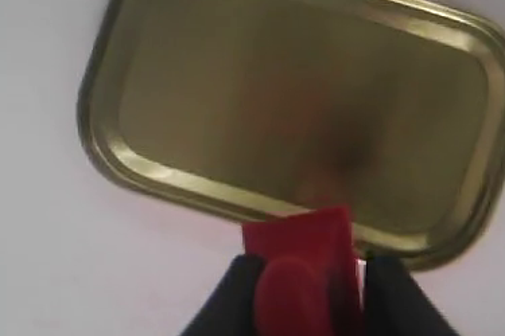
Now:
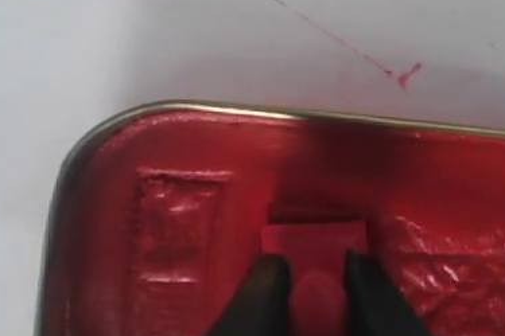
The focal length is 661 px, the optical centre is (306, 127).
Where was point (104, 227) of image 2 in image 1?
out of view
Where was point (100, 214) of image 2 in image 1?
out of view
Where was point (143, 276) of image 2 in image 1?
out of view
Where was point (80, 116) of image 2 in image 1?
out of view
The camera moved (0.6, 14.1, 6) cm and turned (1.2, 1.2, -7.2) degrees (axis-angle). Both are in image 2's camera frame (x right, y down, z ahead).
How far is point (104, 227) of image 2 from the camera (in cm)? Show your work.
In image 1: out of view, so can't triangulate
Depth by eye ≈ 14.5 cm
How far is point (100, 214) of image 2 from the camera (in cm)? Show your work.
In image 1: out of view, so can't triangulate
Depth by eye ≈ 14.5 cm
